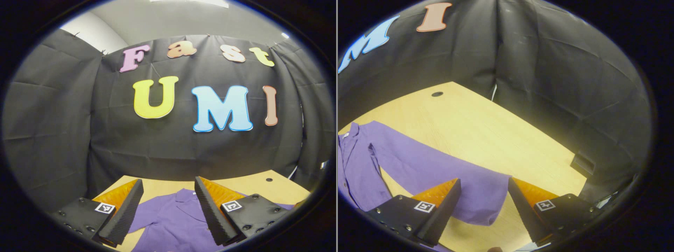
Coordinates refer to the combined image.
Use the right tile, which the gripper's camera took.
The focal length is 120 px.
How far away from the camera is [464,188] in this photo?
0.513 ft

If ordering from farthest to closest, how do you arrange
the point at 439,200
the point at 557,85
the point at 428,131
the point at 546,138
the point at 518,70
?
1. the point at 518,70
2. the point at 557,85
3. the point at 546,138
4. the point at 428,131
5. the point at 439,200

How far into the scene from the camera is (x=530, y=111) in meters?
0.629

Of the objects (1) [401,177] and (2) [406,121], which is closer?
(1) [401,177]

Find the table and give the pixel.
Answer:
(477,122)

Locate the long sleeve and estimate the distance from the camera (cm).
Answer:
[442, 171], 17.2 cm

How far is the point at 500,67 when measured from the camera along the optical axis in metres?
0.570

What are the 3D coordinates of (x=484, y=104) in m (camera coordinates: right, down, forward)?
(-0.076, -0.087, 0.393)

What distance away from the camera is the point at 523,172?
0.694 ft

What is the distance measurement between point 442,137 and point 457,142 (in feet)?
0.138

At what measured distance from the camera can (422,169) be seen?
0.161 m

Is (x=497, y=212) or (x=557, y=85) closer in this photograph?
(x=497, y=212)

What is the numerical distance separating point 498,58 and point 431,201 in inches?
27.85

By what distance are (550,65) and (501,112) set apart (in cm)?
38.1

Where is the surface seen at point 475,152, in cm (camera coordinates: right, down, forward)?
(-6.5, 6.5, 23.0)

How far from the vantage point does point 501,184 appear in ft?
0.582

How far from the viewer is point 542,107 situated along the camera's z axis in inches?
22.86

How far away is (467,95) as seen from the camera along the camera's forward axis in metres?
0.435

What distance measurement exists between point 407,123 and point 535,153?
0.382m
